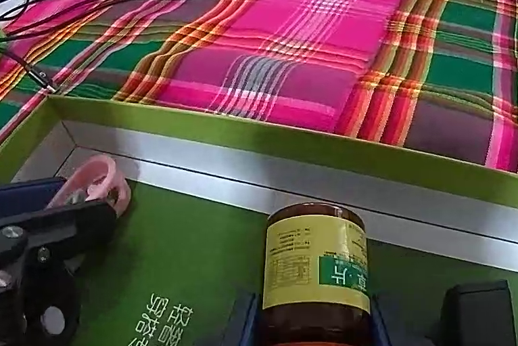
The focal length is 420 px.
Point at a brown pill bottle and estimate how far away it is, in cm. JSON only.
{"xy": [314, 319], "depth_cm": 9.8}
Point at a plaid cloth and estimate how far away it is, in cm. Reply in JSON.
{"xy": [404, 51], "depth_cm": 22.4}
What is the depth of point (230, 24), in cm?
25.1
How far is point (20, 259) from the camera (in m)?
0.10
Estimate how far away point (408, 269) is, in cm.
13.8
